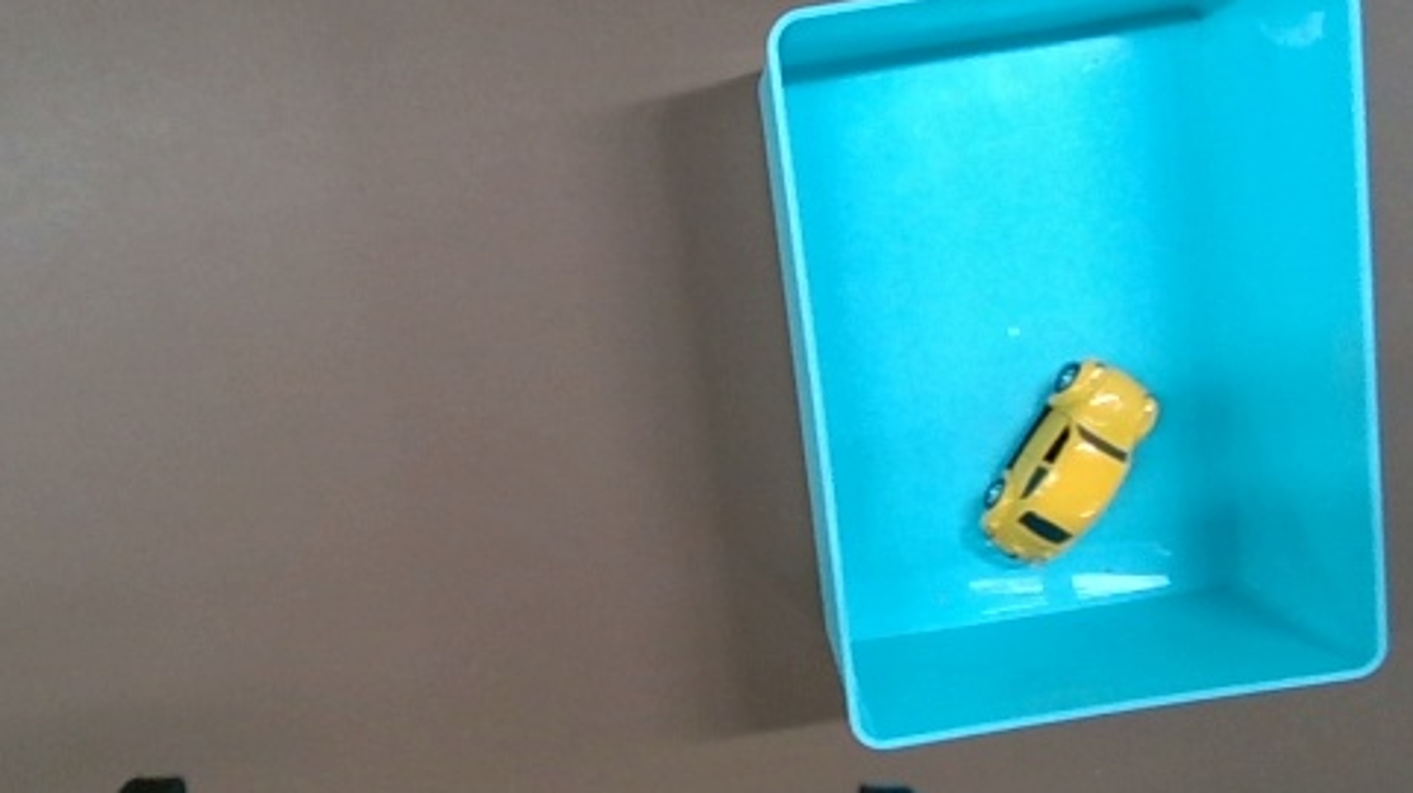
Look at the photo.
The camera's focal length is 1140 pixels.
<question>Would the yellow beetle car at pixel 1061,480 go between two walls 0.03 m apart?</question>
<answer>no</answer>
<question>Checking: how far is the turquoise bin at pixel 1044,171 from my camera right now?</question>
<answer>The depth is 56.9 cm.</answer>
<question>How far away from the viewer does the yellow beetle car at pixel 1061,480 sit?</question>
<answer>It's roughly 55.8 cm from the lens.</answer>
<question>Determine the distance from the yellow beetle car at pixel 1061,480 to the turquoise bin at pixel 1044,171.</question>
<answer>It comes to 15.5 cm.</answer>
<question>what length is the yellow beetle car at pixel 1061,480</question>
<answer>10.5 cm or so.</answer>
